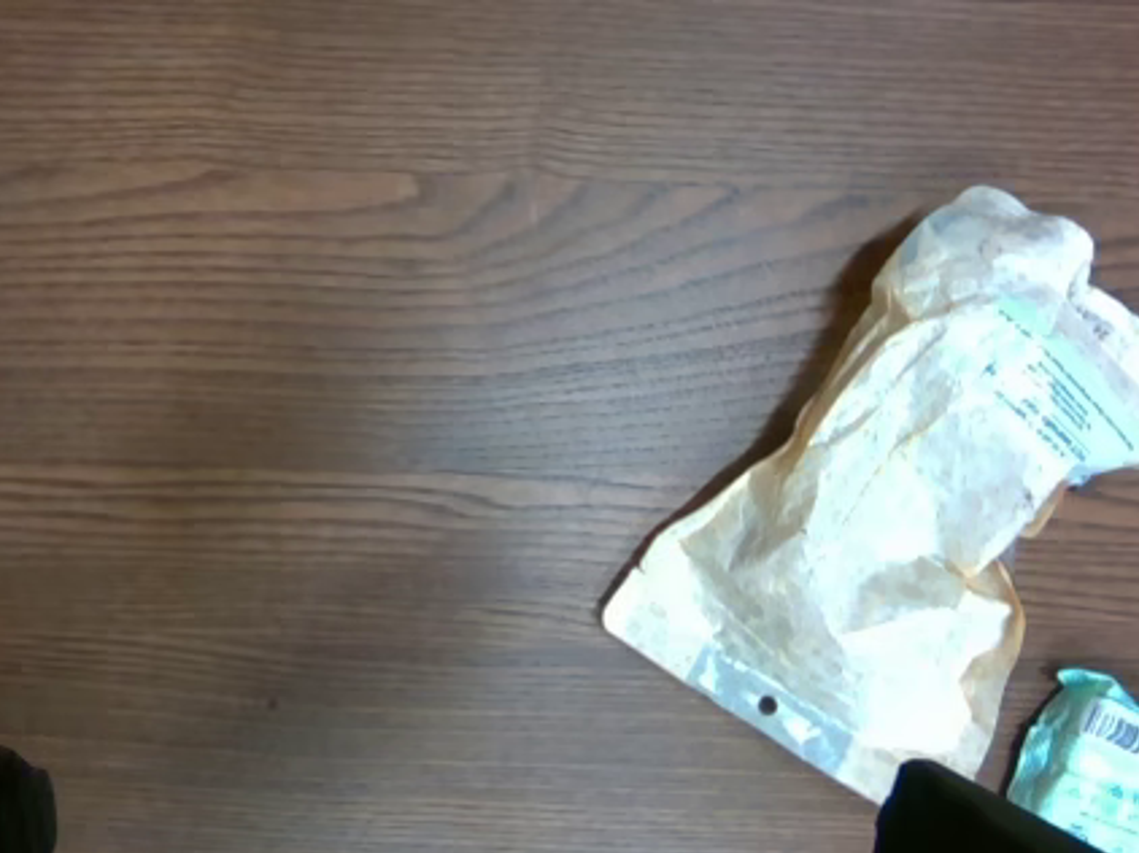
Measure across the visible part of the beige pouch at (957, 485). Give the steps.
Physical size ≈ 21.0 cm
Edges: (740, 715), (1126, 308)
Apparent size = √((1126 − 740)² + (715 − 308)²) = 561 px
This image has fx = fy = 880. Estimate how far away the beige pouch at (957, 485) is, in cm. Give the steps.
Distance from the camera = focal length × physical size / apparent size = 880 × 21.0 / 561 = 32.9 cm
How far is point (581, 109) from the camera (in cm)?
36.0
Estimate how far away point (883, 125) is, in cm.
36.3
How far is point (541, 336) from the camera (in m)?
0.362
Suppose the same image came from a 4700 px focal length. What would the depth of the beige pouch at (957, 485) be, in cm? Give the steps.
Distance from the camera = focal length × physical size / apparent size = 4700 × 21.0 / 561 = 175.9 cm
